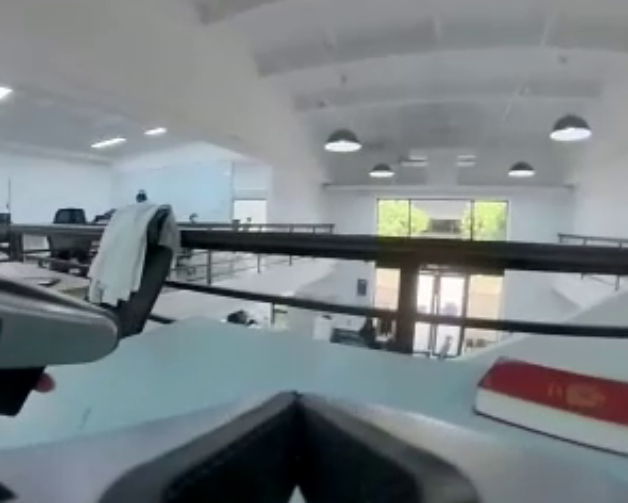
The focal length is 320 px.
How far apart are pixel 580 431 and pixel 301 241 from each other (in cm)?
87.8

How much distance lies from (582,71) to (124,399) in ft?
20.177

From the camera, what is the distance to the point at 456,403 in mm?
517

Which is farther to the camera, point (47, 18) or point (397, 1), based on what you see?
point (397, 1)

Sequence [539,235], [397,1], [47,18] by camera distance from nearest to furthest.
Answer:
1. [47,18]
2. [397,1]
3. [539,235]

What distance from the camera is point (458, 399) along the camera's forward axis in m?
0.531

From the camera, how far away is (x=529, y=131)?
4815mm

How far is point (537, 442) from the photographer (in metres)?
0.384

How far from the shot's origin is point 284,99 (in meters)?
5.447

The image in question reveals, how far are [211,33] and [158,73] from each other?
1132mm

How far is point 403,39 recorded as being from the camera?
387.5cm

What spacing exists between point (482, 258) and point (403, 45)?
14.123 feet

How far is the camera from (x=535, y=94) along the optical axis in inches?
166.22

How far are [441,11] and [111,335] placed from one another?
4700mm

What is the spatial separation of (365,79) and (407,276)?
4.847 metres

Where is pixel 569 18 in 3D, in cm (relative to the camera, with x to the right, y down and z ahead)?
(325.6, -291.1, 286.2)

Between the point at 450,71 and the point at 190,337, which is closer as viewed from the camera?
the point at 190,337

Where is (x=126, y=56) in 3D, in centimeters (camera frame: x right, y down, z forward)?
(-200.6, -208.2, 280.3)

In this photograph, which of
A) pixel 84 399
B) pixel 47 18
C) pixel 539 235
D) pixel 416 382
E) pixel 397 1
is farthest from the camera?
pixel 539 235

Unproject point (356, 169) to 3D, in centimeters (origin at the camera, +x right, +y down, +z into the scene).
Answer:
(84.0, -161.5, 616.4)

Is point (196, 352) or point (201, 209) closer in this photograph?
point (196, 352)

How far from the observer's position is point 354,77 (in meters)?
4.777

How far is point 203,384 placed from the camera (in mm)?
576
